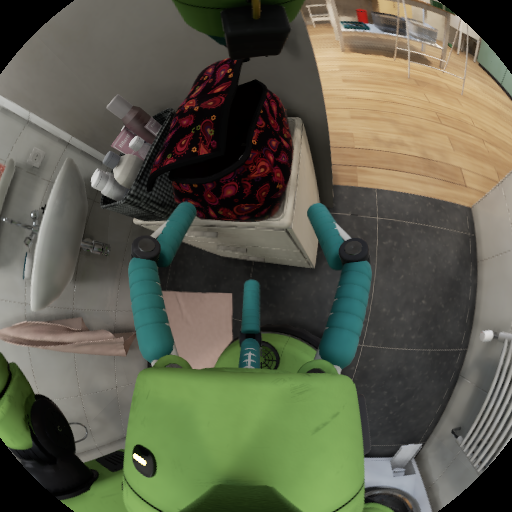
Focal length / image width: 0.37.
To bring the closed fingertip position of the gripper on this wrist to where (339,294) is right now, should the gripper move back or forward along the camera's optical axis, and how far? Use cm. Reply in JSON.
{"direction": "back", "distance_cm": 6.4}

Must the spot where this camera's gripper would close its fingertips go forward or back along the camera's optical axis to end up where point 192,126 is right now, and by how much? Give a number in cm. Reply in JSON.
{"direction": "forward", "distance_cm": 5.8}

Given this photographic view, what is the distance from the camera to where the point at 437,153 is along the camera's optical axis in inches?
25.49

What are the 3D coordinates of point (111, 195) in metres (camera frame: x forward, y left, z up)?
(0.316, 0.317, 0.133)

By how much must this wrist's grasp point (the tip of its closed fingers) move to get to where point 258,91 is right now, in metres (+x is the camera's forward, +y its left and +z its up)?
(0.127, -0.008, 0.296)

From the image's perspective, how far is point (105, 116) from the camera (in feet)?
1.19

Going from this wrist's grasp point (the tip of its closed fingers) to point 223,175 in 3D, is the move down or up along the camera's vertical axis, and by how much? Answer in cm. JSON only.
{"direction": "up", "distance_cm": 8.4}

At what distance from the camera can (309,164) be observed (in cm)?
47.8

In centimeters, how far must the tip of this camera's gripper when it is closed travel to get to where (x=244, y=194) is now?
12.9

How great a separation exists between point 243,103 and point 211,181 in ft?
0.80

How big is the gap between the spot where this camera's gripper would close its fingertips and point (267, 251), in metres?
0.48

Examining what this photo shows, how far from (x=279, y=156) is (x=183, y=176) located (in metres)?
0.17

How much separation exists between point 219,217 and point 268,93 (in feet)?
0.72

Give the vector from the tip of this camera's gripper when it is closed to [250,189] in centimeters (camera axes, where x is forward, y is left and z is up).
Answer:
(10.2, 0.4, 7.7)

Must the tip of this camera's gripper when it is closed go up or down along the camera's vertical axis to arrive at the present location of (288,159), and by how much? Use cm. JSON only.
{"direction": "up", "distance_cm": 14.3}

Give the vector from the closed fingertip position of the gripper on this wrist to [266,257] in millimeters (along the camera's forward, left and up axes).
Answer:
(618, -45, -14)

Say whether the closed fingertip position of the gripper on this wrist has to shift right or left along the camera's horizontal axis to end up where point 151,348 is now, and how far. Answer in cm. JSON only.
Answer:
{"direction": "left", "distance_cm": 3.1}

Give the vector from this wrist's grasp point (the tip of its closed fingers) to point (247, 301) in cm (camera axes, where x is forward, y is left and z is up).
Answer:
(1.6, 0.4, -4.4)

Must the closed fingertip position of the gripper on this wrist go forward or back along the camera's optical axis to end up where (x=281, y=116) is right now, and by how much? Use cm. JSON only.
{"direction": "forward", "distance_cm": 12.6}

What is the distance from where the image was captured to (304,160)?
40.8 centimetres
